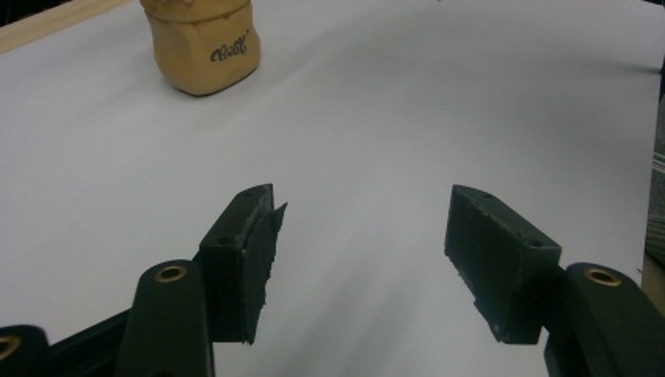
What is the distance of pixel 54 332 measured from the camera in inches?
6.58

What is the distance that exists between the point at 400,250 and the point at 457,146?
10.3 centimetres

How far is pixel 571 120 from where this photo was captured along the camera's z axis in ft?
0.930

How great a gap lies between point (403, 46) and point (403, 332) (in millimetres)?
271

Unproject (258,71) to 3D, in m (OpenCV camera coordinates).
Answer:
(-0.066, -0.104, 0.302)

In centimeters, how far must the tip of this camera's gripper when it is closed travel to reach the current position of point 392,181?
12.6

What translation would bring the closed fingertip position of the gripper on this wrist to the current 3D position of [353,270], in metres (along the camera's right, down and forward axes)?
(0.002, 0.039, 0.081)

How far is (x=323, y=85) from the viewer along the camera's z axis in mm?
294

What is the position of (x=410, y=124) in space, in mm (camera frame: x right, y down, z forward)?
(61, -51, 270)

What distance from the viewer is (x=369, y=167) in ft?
0.791

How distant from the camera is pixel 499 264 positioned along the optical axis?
0.078m

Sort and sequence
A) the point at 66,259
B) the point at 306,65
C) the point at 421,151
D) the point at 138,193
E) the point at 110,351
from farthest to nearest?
the point at 306,65 → the point at 421,151 → the point at 138,193 → the point at 66,259 → the point at 110,351

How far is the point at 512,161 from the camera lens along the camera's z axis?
0.827ft

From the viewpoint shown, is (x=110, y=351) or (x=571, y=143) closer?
(x=110, y=351)

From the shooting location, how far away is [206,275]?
71 mm

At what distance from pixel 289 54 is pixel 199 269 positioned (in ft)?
0.947

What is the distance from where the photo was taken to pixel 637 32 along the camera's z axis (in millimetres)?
378

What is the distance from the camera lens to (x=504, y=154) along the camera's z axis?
0.838ft

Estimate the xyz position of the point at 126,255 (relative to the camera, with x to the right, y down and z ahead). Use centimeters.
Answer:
(-11.8, 3.8, 19.3)

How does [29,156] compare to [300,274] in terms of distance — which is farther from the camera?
[29,156]

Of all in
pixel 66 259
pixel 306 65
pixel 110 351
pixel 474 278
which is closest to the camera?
pixel 110 351

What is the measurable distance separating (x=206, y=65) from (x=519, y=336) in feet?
0.850

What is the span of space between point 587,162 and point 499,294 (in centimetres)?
24.0

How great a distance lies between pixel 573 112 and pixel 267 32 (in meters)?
0.292

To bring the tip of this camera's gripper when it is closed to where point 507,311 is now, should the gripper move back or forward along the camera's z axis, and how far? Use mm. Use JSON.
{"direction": "back", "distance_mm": 39}

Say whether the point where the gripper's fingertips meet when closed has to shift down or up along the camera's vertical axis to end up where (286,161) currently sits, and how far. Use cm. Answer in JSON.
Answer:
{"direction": "up", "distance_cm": 2.7}

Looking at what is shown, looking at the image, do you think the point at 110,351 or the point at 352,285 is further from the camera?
the point at 352,285
